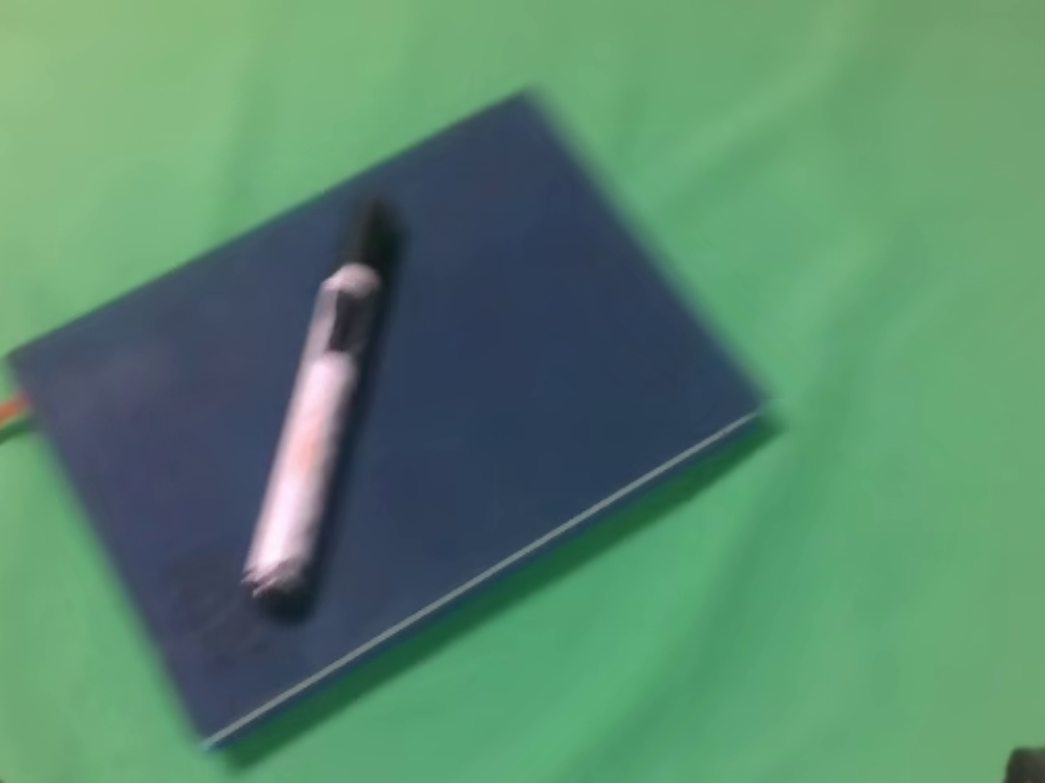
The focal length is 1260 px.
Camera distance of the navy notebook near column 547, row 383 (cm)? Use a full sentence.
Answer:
Relative to the camera, the navy notebook near column 547, row 383 sits at a depth of 43cm.
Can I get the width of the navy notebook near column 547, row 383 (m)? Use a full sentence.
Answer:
The width of the navy notebook near column 547, row 383 is 0.21m.
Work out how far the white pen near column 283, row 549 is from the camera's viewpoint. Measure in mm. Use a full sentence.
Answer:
The white pen near column 283, row 549 is at a depth of 387mm.
